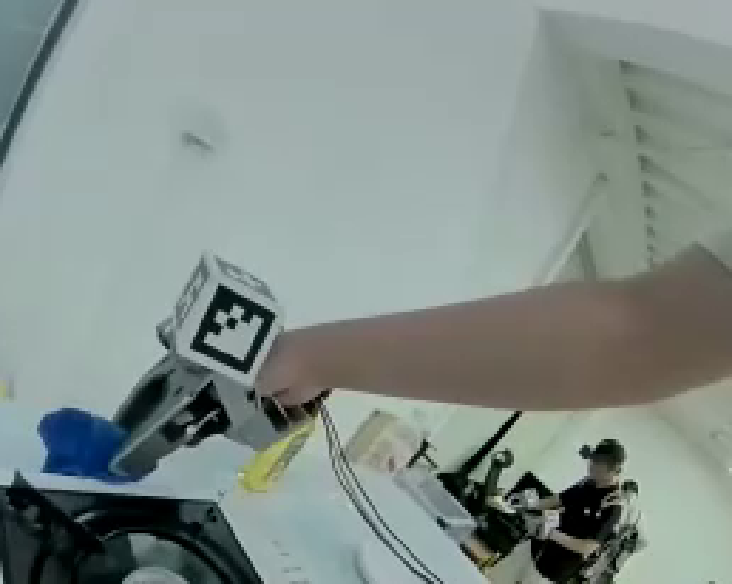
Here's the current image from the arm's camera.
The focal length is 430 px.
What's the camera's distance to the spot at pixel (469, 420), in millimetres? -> It's roughly 3350 millimetres from the lens.
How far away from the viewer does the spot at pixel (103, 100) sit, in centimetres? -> Close to 84 centimetres.
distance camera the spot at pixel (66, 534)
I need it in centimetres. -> The depth is 20 centimetres.
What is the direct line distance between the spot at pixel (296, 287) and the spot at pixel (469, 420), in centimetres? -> It comes to 241 centimetres.
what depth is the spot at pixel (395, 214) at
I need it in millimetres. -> 1566 millimetres.
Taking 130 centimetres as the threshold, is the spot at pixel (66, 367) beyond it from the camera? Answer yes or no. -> no
